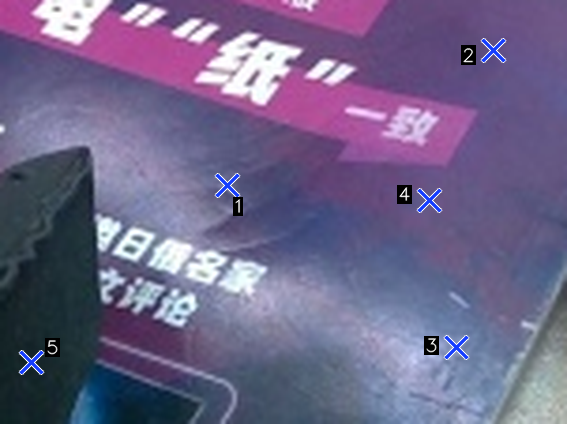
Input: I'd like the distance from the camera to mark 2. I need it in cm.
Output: About 11.8 cm from the camera.
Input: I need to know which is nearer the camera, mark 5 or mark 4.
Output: It looks like mark 5 is nearer.
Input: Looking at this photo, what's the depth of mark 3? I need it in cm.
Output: About 9.7 cm from the camera.
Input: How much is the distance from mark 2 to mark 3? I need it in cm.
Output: Best guess: 4.5 cm.
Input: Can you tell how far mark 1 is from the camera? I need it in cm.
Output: The depth is 11.2 cm.
